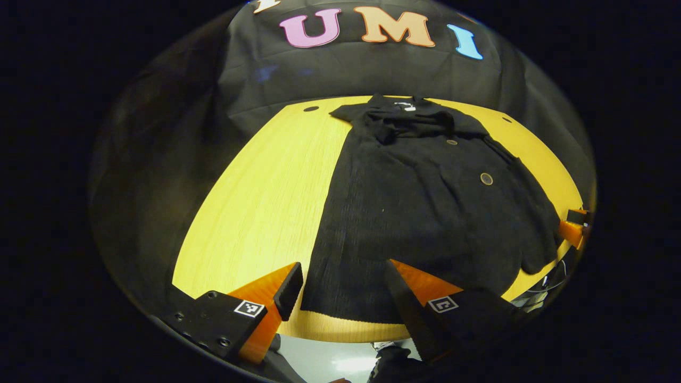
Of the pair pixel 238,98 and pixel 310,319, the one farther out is pixel 238,98.
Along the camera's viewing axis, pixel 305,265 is 143mm out.
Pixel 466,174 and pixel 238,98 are 969mm apart.
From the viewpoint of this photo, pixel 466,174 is 175mm away.
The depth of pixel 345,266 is 135mm.
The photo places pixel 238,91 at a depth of 579mm.
